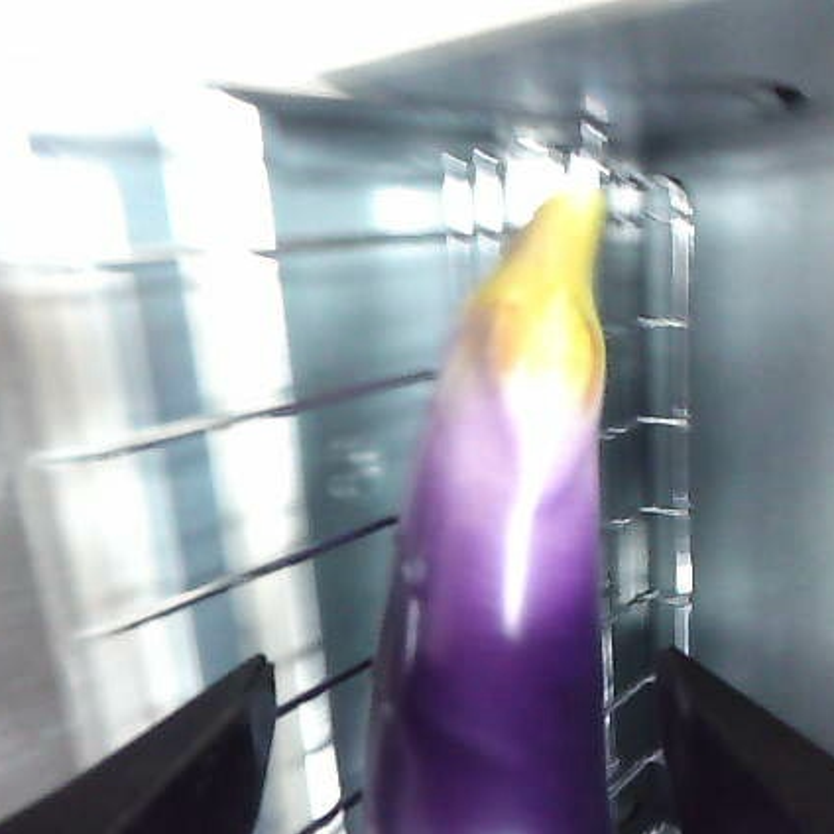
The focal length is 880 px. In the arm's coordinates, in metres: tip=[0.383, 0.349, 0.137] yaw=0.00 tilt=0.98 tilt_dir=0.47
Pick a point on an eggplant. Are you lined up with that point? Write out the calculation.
Eggplant: pixel (508, 650)
Where the gripper would land, going straight down: (78, 612)
Gap right in the picture ≈ -0.018 m (measured parallel to the ground, though from here the point appears right of the landing spot)
Gap up in the picture ≈ 0.010 m (measured parallel to the ground, though from here the point appears below the landing spot)
Picture right, in the arm's axes = (cos(yaw), sin(yaw)) = (cos(0.00), sin(0.00)) = (1.000, 0.000)
Picture up, in the arm's axes = (-sin(yaw), cos(yaw)) = (0.000, 1.000)
Move = gap right · picture right + gap up · picture up = -0.018 · (1.000, 0.000) + 0.010 · (0.000, 1.000) = (-0.018, 0.010) m
New position = tip + move = (0.383, 0.349) + (-0.018, 0.010) = (0.365, 0.359) m
Distance to move = √((-0.018)² + 0.010²) = 0.021 m
Lined up (within 0.02 m)? 0.021 ≥ 0.02, so no
